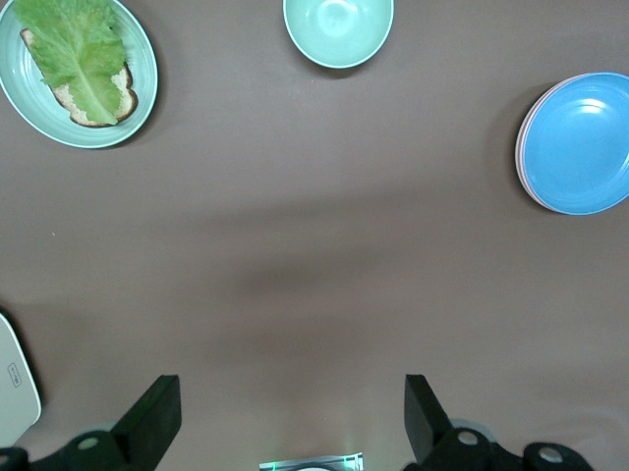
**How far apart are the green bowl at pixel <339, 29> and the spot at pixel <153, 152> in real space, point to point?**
approximately 12.2 inches

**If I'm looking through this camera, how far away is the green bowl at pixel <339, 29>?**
approximately 19.9 inches

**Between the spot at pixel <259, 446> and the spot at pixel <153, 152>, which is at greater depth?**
the spot at pixel <259, 446>

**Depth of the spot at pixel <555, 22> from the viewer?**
approximately 20.6 inches

